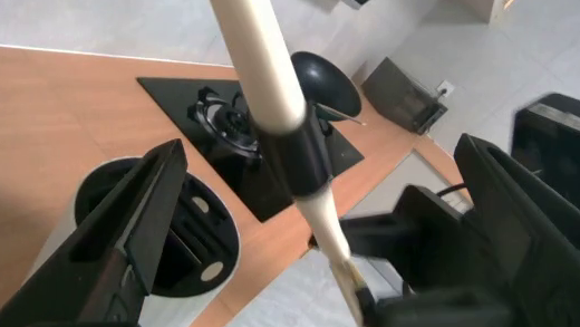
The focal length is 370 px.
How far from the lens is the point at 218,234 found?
325mm

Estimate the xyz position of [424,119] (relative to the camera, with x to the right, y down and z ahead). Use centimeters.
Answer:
(63.0, -20.5, 169.1)

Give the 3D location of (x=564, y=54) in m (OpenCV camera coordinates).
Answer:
(1.098, -0.437, 1.413)

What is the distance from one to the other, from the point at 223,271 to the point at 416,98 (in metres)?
1.516

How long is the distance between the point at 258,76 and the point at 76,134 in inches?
22.99

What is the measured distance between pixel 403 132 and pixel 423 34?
479 millimetres

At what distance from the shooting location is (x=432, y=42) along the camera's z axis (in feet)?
5.461

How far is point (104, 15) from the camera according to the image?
2.294ft

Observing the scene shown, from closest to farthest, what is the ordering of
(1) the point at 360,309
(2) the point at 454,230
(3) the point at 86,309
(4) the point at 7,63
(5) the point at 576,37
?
(3) the point at 86,309 < (1) the point at 360,309 < (2) the point at 454,230 < (4) the point at 7,63 < (5) the point at 576,37

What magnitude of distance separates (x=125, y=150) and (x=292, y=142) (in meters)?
0.574

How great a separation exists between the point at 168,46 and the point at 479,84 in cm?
133.0

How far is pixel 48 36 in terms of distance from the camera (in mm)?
668

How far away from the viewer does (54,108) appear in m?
0.595

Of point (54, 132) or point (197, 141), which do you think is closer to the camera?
point (54, 132)

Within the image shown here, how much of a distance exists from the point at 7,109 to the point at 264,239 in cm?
44.7

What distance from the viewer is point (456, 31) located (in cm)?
159.4

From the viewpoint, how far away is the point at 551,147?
7.45 inches

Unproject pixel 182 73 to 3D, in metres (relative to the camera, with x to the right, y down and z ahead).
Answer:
(-0.264, -0.221, 0.888)

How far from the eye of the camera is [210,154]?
2.341 feet

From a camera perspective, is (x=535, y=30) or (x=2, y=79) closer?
(x=2, y=79)

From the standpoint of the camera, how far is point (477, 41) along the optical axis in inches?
61.57

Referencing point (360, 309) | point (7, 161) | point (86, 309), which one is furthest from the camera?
point (7, 161)

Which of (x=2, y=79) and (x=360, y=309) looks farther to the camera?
(x=2, y=79)
